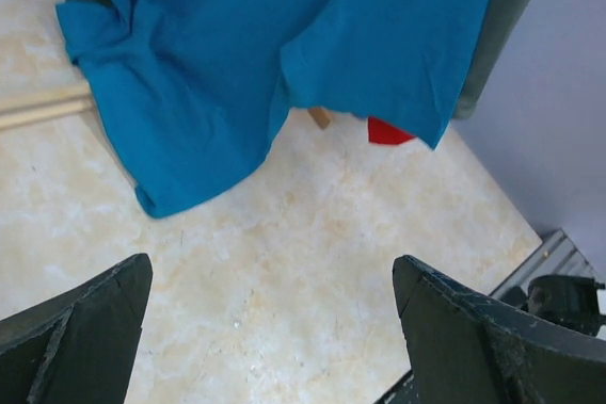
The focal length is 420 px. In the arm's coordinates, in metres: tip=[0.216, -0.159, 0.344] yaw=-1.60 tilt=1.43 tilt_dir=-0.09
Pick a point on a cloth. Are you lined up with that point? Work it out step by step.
Cloth: pixel (204, 51)
Going straight down, the gripper lands at: (163, 393)
Gap right in the image ≈ -0.015 m (measured parallel to the ground, though from here the point appears right of the landing spot)
Gap up in the image ≈ 0.376 m
Image right, in the arm's axes = (cos(yaw), sin(yaw)) = (cos(-1.60), sin(-1.60)) = (-0.029, -1.000)
Image up, in the arm's axes = (-sin(yaw), cos(yaw)) = (1.000, -0.029)
Move = gap right · image right + gap up · image up = -0.015 · (-0.029, -1.000) + 0.376 · (1.000, -0.029) = (0.376, 0.004) m
Target = tip + move = (0.216, -0.159) + (0.376, 0.004) = (0.592, -0.155) m
Length of the move = √(0.376² + 0.004²) = 0.376 m
Lined up (within 0.02 m)? 0.376 ≥ 0.02, so no
